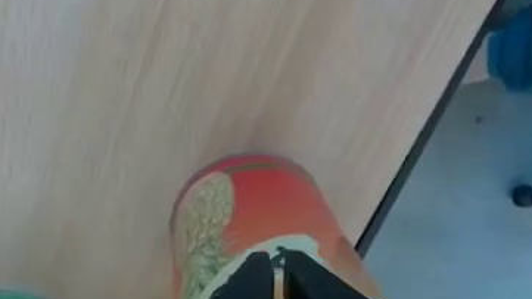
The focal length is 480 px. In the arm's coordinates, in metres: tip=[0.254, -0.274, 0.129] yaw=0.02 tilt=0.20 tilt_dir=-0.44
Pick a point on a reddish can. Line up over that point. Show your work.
Reddish can: at (245, 237)
Going straight down, the gripper lands at: (212, 142)
Gap right in the picture ≈ 0.001 m
Gap up in the picture ≈ -0.010 m
Picture right, in the arm's axes = (cos(yaw), sin(yaw)) = (cos(0.02), sin(0.02)) = (1.000, 0.020)
Picture up, in the arm's axes = (-sin(yaw), cos(yaw)) = (-0.020, 1.000)
Move = gap right × picture right + gap up × picture up = 0.001 × (1.000, 0.020) + (-0.010) × (-0.020, 1.000) = (0.001, -0.010) m
Target = tip + move = (0.254, -0.274) + (0.001, -0.010) = (0.255, -0.284) m
Distance to move = √(0.001² + (-0.010)²) = 0.010 m
Lined up before the move (within 0.02 m)? 0.010 < 0.02, so yes
